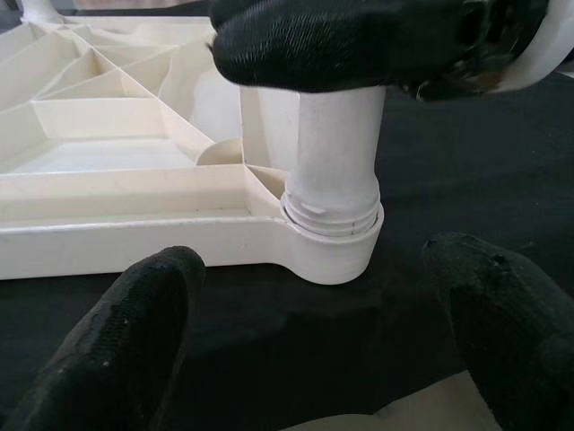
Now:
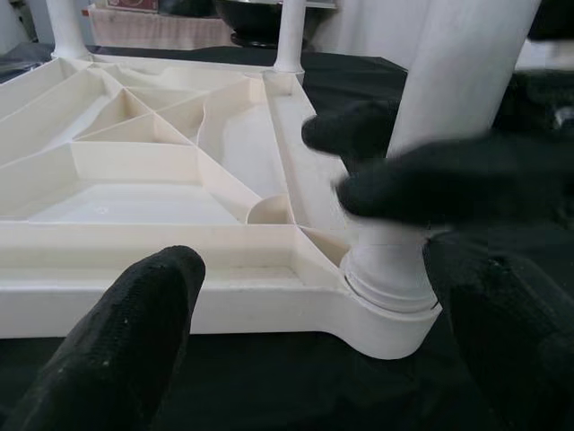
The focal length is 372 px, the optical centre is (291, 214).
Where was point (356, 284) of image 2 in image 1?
[293, 212]
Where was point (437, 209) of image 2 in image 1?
moved
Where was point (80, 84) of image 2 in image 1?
[49, 47]
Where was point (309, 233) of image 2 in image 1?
[256, 170]
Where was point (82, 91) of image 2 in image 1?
[52, 54]
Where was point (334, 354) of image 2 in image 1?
[284, 282]
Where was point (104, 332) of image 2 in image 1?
on the gripper
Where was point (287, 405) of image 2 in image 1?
[237, 328]
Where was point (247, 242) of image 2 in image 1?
[198, 184]
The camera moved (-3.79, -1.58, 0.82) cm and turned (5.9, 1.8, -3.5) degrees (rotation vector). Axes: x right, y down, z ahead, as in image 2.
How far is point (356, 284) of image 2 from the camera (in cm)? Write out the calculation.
Match in image 1: (293, 212)
Lens distortion: small
Without the rotation = (293, 212) rotated by (-5.9, -1.8, 3.5) degrees = (280, 250)
Shift in x = 280 - 356 = -76 px
Pixels from centre = 280 - 291 = -11 px
Depth = (focal length × move right - pixels from centre × move ahead) / shift = (372 × (-3.79) - (-11) × 0.82) / (-76) = (-1409.88 - (-9.02)) / (-76) = -1400.86 / (-76) = 18.4 cm
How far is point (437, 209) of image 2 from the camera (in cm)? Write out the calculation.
Match in image 1: it moved, so can't triangulate
Estimated depth ≈ 11.7 cm
